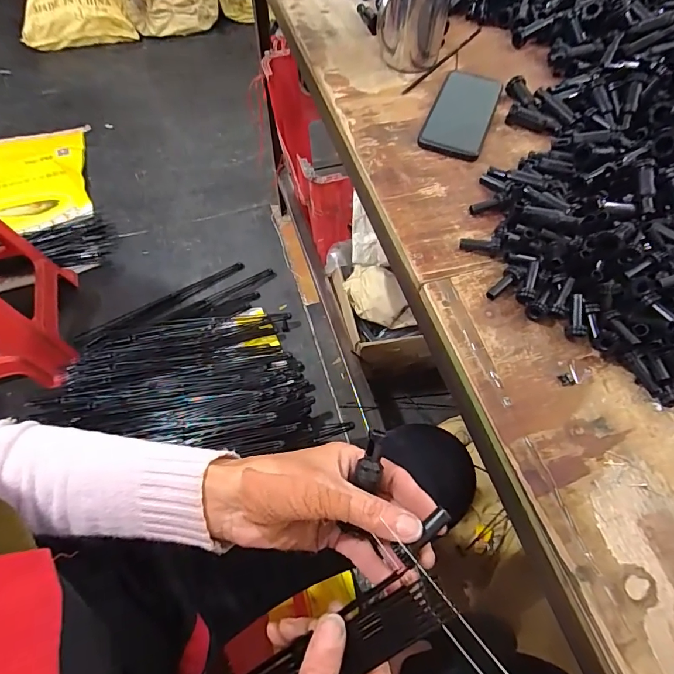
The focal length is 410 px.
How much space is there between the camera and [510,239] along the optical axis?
40.7cm

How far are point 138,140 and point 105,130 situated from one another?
0.444 ft

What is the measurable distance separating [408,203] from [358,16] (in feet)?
1.252

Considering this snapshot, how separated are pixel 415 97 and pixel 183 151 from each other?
127.2 cm

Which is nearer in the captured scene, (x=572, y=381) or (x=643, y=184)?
(x=572, y=381)

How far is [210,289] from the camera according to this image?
4.106 ft

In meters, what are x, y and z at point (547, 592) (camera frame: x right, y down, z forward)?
(0.390, 0.474, 0.764)

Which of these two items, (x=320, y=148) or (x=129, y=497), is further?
(x=320, y=148)

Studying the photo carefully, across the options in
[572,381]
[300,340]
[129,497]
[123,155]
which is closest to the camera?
[129,497]

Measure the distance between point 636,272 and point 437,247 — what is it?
17.7 centimetres

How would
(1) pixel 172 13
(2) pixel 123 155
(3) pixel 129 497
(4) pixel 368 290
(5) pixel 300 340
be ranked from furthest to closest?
(1) pixel 172 13
(2) pixel 123 155
(5) pixel 300 340
(4) pixel 368 290
(3) pixel 129 497

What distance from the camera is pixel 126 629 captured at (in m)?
0.335

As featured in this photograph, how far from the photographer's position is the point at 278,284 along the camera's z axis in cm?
126.9

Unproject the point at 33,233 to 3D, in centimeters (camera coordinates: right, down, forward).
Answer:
(-95.6, -32.5, 130.0)

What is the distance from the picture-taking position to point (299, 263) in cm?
132.2

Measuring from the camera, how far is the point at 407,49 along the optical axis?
572 millimetres

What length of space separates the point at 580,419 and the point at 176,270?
123.0cm

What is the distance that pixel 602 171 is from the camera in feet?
1.426

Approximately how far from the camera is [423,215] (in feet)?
1.448

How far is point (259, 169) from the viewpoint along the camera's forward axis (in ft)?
4.936

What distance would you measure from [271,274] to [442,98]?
833 millimetres

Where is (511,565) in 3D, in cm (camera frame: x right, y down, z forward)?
(34.9, 45.7, 82.5)

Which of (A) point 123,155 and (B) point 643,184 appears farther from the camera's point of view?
(A) point 123,155
